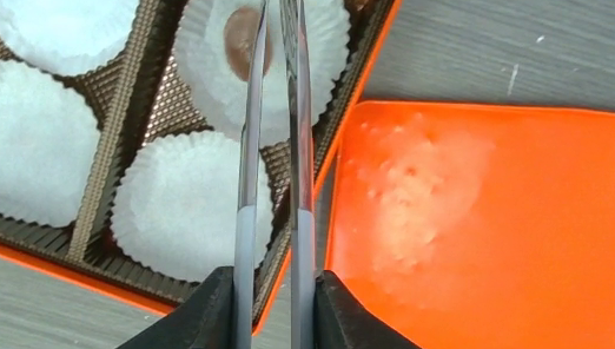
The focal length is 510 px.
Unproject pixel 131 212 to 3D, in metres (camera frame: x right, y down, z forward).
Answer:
(-0.104, 0.023, 0.296)

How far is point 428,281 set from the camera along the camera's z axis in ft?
1.042

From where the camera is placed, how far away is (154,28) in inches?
9.70

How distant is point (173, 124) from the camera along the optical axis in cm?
28.4

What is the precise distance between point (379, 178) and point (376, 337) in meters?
0.216

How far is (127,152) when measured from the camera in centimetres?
27.3

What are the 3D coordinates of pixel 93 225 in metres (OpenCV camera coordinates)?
(-0.114, 0.027, 0.264)

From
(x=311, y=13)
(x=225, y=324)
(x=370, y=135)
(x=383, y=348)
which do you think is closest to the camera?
(x=383, y=348)

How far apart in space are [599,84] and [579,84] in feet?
0.036

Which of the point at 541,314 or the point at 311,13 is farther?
the point at 541,314

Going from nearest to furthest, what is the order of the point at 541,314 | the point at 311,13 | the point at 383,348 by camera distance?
the point at 383,348 → the point at 311,13 → the point at 541,314

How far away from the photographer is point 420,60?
0.954 ft

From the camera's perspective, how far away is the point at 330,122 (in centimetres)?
25.6

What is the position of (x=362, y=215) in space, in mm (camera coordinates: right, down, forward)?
(33, 25, 308)

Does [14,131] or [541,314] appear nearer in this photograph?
[14,131]

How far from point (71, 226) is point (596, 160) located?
12.15 inches

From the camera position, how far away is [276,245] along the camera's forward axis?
28.2cm

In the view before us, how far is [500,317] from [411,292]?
0.060m

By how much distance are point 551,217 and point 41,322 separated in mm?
333

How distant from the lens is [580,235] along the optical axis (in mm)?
313

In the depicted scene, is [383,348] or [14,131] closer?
[383,348]

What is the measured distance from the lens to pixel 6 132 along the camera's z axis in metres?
0.287

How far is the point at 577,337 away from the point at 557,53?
0.179m
